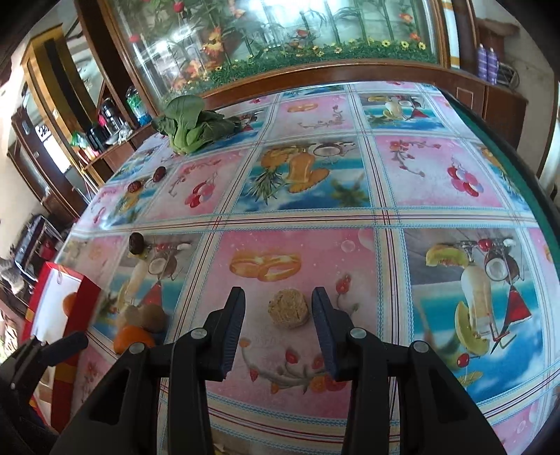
How far off is the point at (306, 417) from whoever took this picture? Answer in millimeters. Answer in JSON. -> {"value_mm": 84}
Of the point at (137, 95) and the point at (159, 291), which one is farther from the camera? Answer in JSON. -> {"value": "point at (137, 95)"}
I need the actual distance from the point at (444, 221) to the point at (128, 259), not the on-screen one. Answer in millimeters. Answer in JSON. -> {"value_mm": 314}
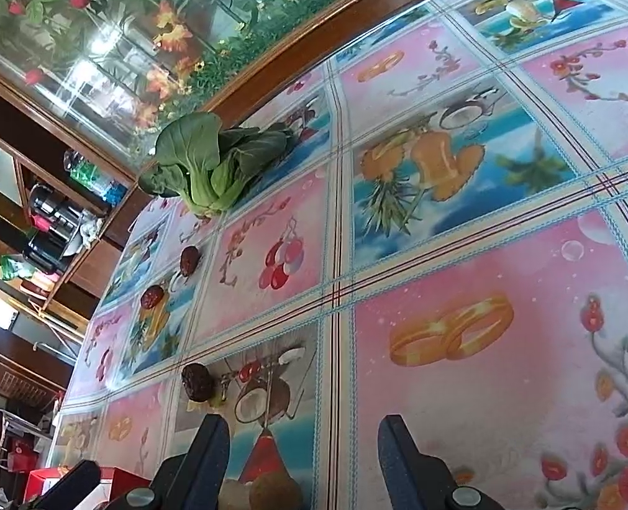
How far off is the point at (213, 98) from whoever took this picture? Answer in millimeters. Answer in JSON. -> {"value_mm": 1151}
Of the point at (520, 495) and the point at (94, 327), which one is farther from the camera? Answer in JSON. -> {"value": "point at (94, 327)"}
I need the actual distance from the point at (391, 105) to the point at (276, 164), not the on-screen one. Answer in millimeters. Answer in JSON. -> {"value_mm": 129}
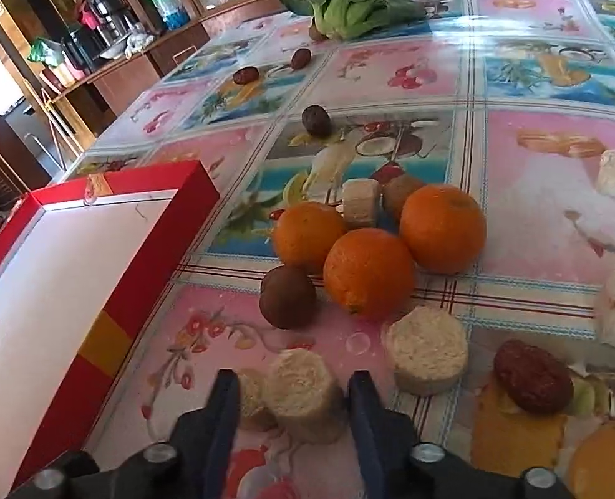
How far off is the point at (393, 221) from whoever took this picture? Answer in millimeters. Answer in JSON. -> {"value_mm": 168}
Of the point at (303, 34) and the point at (604, 293), which one is farther from the camera? Answer in JSON. -> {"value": "point at (303, 34)"}
I need the actual distance from the point at (303, 34) to the point at (45, 50), not the on-screen one. Answer in millimeters. Answer in JSON. -> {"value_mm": 1763}
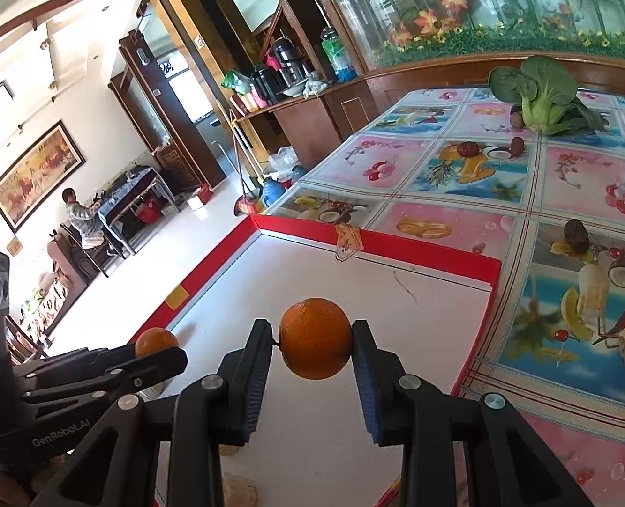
How far off is the point at (78, 310) from whoever took this picture? Answer in millimeters. Answer in JSON. -> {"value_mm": 2740}
Of the point at (412, 331) and the point at (319, 13), which one is farther from the camera? Answer in JSON. -> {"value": "point at (319, 13)"}
I need the actual distance from the point at (353, 479) to the point at (505, 370), not the on-screen one. Answer in millimeters. Answer in JSON. -> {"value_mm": 100}
